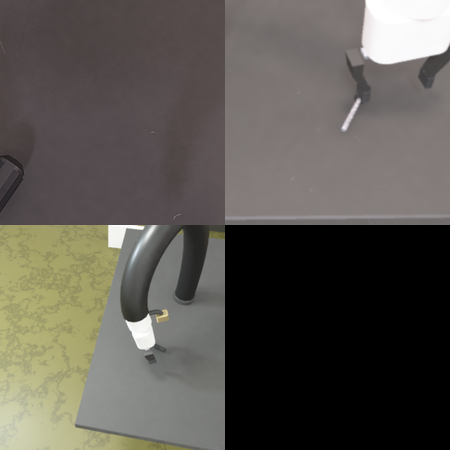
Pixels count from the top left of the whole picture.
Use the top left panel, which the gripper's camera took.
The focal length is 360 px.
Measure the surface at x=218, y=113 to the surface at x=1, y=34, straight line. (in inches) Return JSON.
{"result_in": 5.3}
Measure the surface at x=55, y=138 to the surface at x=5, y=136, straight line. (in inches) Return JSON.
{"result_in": 1.1}
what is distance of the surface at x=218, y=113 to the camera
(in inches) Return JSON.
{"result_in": 8.8}
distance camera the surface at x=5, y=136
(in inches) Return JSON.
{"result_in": 7.2}
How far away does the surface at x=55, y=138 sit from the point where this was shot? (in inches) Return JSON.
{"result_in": 7.5}
